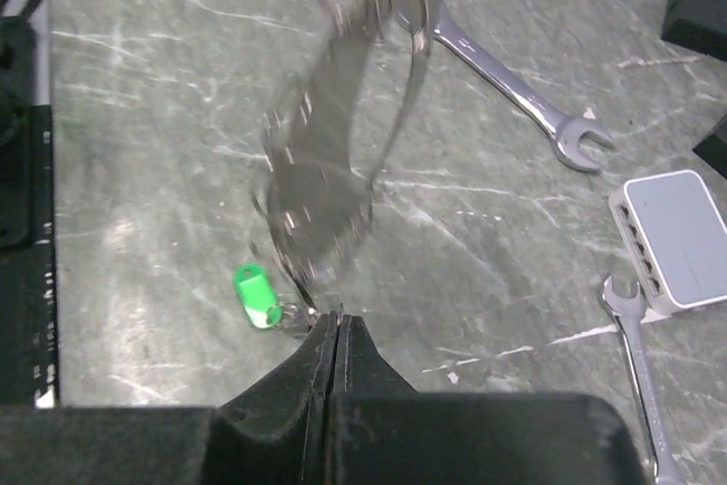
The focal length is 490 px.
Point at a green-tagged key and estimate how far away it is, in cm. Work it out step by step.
Pixel: (252, 284)
Opposite edges: (242, 266), (273, 327)
Span in pixels = √((273 − 242)² + (327 − 266)²) = 68 px
Physical span ≈ 4.9 cm
Distance = focal length × physical span / span in pixels = 490 × 4.9 / 68 = 35.3 cm
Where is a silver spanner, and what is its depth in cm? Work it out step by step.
Pixel: (564, 127)
Opposite edges: (434, 29), (579, 141)
Span in pixels = √((579 − 434)² + (141 − 29)²) = 183 px
Physical span ≈ 15.9 cm
Distance = focal length × physical span / span in pixels = 490 × 15.9 / 183 = 42.6 cm
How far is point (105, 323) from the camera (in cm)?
32.5
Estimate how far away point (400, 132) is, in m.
0.393
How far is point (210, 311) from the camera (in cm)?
33.4
